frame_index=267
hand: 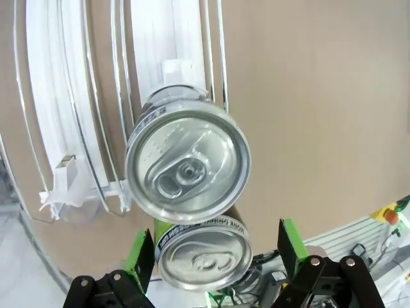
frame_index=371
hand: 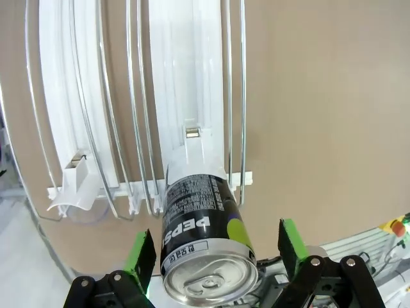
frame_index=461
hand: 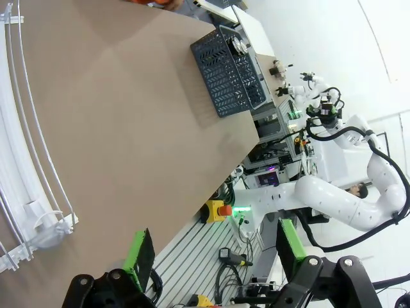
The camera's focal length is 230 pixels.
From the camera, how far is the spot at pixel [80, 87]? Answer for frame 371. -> ~20.1 centimetres.
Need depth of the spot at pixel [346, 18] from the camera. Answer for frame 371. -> ~19.8 centimetres.
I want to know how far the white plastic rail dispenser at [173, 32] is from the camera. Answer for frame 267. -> ~20.0 centimetres.
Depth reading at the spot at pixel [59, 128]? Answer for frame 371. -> ~21.3 centimetres.
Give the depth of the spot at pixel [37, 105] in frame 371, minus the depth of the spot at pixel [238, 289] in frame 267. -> -32.6 centimetres.
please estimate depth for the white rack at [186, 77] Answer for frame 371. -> ~20.9 centimetres.
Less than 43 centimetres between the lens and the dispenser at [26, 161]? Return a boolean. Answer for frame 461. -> True
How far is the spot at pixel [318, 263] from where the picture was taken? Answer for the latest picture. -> ~9.2 centimetres.
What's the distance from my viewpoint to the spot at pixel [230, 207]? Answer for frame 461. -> ~78.1 centimetres.
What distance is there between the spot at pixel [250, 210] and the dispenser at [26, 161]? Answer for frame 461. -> ~82.1 centimetres.
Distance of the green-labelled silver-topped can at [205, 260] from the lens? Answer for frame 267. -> ~12.2 centimetres.
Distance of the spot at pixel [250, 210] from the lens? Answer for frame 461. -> ~92.2 centimetres.
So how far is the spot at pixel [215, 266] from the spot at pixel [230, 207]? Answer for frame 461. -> ~23.6 centimetres.
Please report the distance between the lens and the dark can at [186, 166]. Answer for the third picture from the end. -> ~9.9 centimetres.
